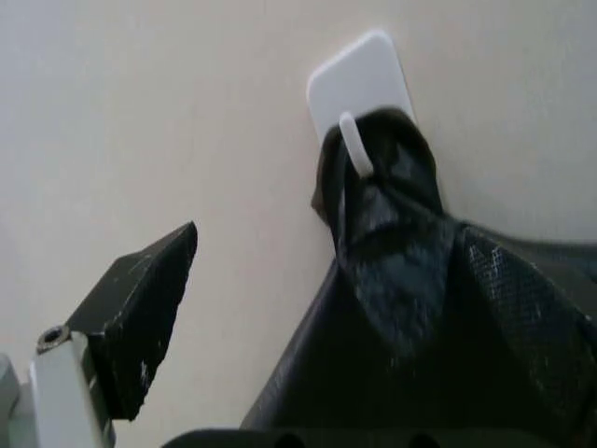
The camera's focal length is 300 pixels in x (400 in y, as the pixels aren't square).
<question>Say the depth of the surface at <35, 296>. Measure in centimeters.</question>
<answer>31.7 cm.</answer>
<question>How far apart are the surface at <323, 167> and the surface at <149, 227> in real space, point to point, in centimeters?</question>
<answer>15.1 cm.</answer>
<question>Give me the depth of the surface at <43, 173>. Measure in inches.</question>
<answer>10.5 in.</answer>
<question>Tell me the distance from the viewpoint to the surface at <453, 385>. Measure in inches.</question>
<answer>5.5 in.</answer>
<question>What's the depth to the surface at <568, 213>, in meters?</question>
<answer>0.139 m.</answer>
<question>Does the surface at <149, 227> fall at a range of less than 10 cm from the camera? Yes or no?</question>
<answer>No.</answer>
